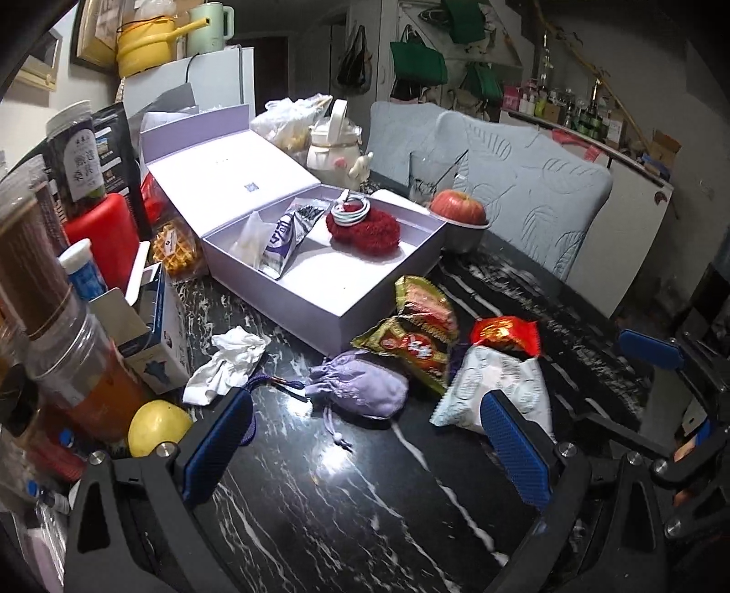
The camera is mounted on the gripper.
The yellow fruit at pixel (158, 426) to the open lilac box at pixel (388, 291), how far? approx. 22.6 cm
The crumpled tissue at pixel (228, 361) to the metal bowl at pixel (462, 239), how far? approx. 31.5 cm
The small carton at pixel (155, 338) to the red snack bag at pixel (506, 335), how far? approx. 29.7 cm
The red knit pouch at pixel (365, 230) to the pale blue cushioned chair at pixel (525, 192), how far? approx. 42.0 cm
The purple-white packet at pixel (284, 241) to the lilac drawstring pouch at pixel (360, 387), how far? approx. 21.2 cm
Point (448, 170) to point (472, 247), how far? approx. 14.3 cm
What's the range from the camera to the red knit pouch at pixel (365, 230)? approx. 33.9 cm
